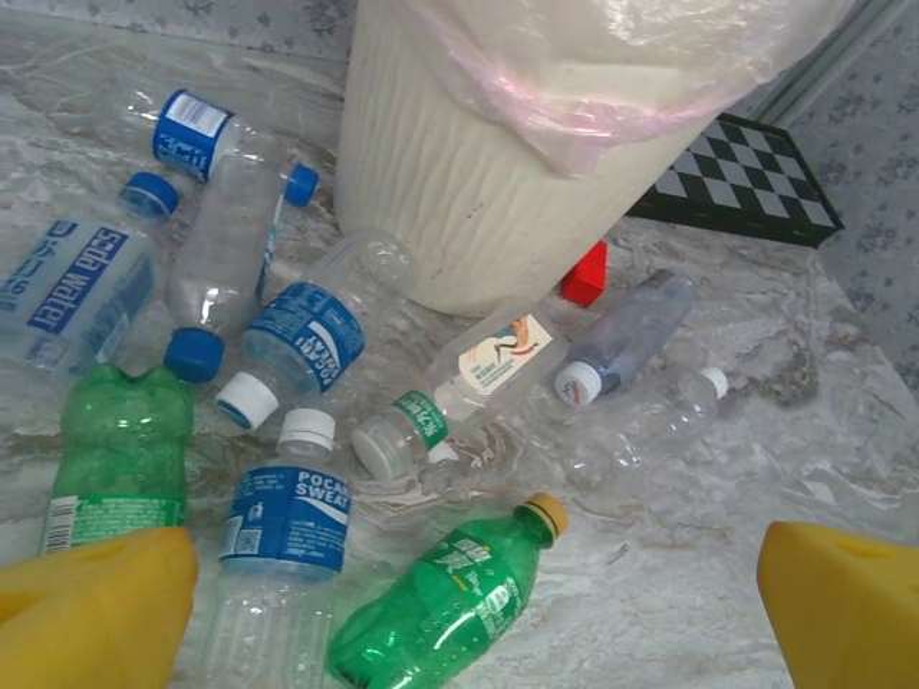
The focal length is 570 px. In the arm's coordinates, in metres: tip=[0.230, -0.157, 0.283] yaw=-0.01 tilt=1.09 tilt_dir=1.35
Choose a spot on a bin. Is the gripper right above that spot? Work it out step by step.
Bin: pixel (474, 187)
Where the gripper would land: (301, 668)
Error right in the picture ~ 0.049 m
Error up in the picture ~ 0.246 m
Picture right, in the arm's axes = (cos(yaw), sin(yaw)) = (cos(-0.01), sin(-0.01)) = (1.000, -0.010)
Picture up, in the arm's axes = (-sin(yaw), cos(yaw)) = (0.010, 1.000)
Move = error right * picture right + error up * picture up = 0.049 * (1.000, -0.010) + 0.246 * (0.010, 1.000) = (0.051, 0.246) m
Goal = tip + move = (0.230, -0.157) + (0.051, 0.246) = (0.281, 0.089) m
Distance to move = sqrt(0.051**2 + 0.246**2) = 0.251 m
Lined up (within 0.02 m)? 0.251 >= 0.02, so no
